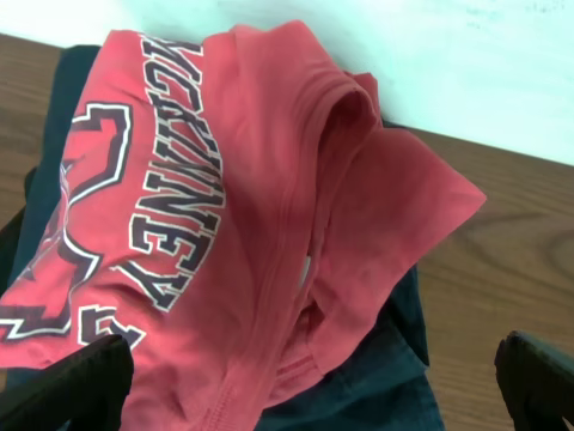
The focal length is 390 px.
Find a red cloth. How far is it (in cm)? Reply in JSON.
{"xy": [239, 177], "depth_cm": 22.7}
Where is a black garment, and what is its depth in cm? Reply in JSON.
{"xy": [373, 395], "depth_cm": 21.1}
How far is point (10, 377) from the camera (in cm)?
20.7
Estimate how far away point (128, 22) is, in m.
0.340
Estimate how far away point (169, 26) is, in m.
0.337
